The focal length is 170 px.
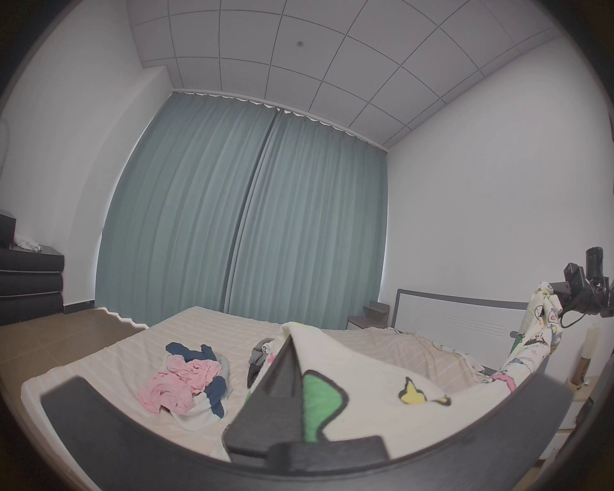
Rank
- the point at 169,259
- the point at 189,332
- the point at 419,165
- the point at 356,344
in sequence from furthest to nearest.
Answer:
the point at 419,165
the point at 169,259
the point at 356,344
the point at 189,332

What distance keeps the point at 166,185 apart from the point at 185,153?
16.21 inches

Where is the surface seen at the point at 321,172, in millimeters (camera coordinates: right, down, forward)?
(178, -860, 1862)

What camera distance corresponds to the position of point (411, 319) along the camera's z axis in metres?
1.323

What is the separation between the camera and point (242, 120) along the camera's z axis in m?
1.639

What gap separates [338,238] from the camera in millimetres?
1836

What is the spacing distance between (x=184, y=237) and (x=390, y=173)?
2.678 m

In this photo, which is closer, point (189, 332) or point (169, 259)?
point (189, 332)

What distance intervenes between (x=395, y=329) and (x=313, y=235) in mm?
1324

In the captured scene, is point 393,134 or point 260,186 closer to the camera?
point 260,186

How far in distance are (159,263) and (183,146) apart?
128.7 centimetres

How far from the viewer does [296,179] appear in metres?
1.761

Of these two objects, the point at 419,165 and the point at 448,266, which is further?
the point at 419,165

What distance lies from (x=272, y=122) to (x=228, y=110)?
601 mm

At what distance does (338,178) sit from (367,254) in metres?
0.990

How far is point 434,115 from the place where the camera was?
4.418ft

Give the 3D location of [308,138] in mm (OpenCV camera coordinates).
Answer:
(29, -1343, 1871)

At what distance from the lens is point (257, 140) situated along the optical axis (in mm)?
1665

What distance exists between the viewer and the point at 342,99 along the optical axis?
1569mm

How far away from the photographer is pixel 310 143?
1.873m

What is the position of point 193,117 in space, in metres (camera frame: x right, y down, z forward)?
(-1.379, -1.574, 1.461)

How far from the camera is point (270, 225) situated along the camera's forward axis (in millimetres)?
1622

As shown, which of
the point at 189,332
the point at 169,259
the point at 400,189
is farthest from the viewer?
the point at 400,189
